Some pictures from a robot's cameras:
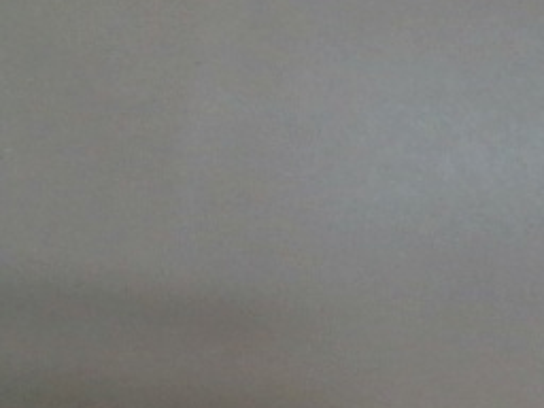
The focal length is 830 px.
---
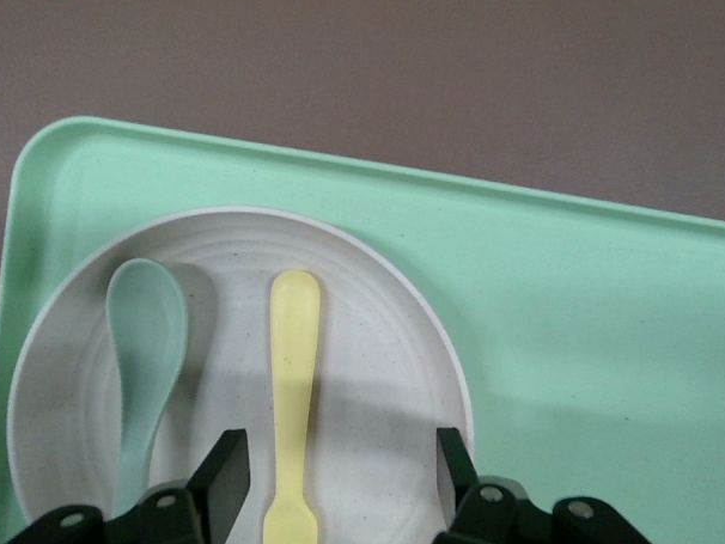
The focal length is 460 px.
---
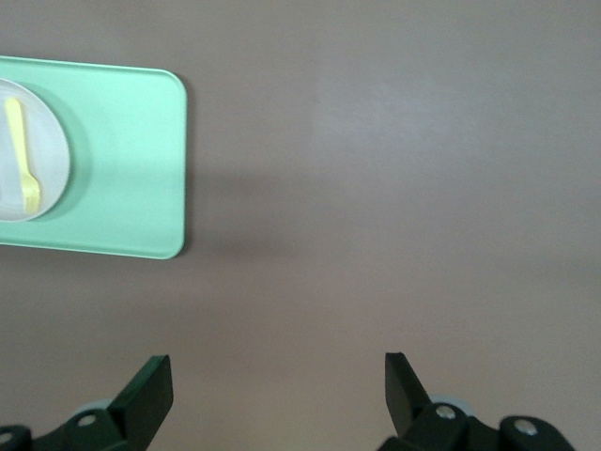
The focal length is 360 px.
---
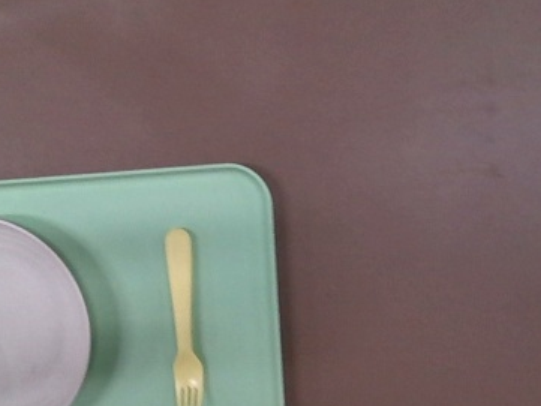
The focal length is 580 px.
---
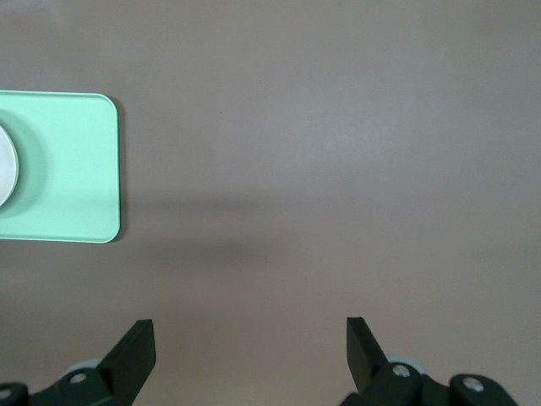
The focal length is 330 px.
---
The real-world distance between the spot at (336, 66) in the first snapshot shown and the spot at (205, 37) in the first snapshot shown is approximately 3.9 in.
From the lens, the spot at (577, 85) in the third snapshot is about 18.5 in away.
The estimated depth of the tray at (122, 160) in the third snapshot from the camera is 20.3 in.
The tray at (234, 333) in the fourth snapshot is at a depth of 18.8 in.
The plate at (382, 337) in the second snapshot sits 8.3 in from the camera.
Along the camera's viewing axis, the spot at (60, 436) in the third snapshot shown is 3.9 in out.
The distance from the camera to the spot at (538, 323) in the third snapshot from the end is 21.5 in.
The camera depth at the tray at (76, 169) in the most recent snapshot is 23.1 in.
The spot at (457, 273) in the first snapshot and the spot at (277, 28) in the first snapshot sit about 8.9 in from each other.
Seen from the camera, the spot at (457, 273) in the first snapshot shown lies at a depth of 24.2 in.
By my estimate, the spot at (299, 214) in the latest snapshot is 23.1 in from the camera.
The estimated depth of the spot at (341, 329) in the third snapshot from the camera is 22.1 in.
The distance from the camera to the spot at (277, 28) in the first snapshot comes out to 24.6 in.
